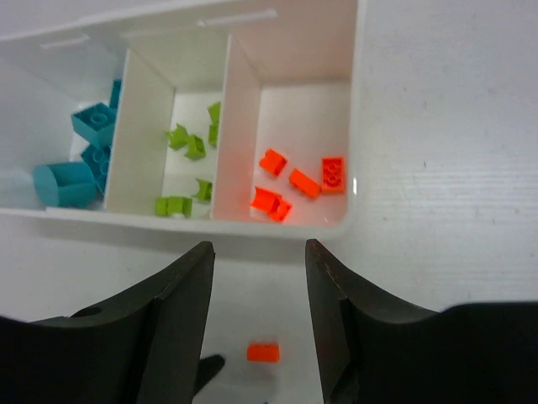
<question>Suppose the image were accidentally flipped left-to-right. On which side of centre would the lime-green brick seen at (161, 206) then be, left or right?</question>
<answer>right</answer>
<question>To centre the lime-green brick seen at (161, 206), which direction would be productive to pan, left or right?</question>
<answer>left</answer>
